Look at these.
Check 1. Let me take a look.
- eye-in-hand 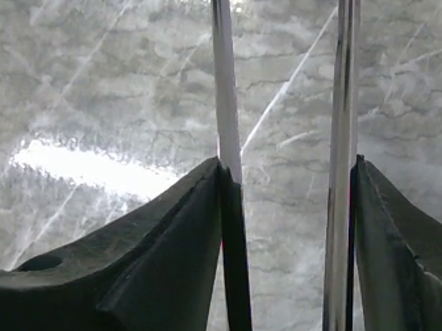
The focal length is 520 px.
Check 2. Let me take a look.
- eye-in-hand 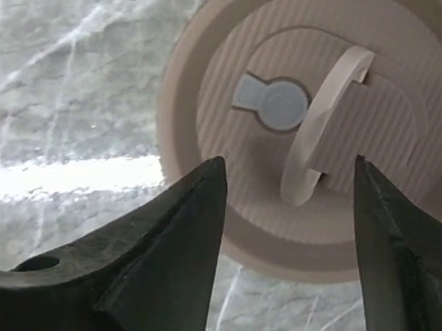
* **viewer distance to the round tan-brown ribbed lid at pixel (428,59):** 6.5 in.
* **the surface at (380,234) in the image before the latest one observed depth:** 3.6 in.
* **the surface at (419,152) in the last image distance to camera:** 6.9 in.
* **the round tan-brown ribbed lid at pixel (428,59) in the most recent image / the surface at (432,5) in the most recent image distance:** 0.8 in.
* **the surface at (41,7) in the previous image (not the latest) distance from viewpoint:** 9.1 in.
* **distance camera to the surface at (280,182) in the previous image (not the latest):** 9.0 in.
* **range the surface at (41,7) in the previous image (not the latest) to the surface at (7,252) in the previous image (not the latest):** 4.3 in.
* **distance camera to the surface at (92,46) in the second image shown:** 7.0 in.
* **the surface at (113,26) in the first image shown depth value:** 9.0 in.
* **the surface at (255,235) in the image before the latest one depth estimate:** 9.2 in.
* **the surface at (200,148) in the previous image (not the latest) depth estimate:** 9.1 in.
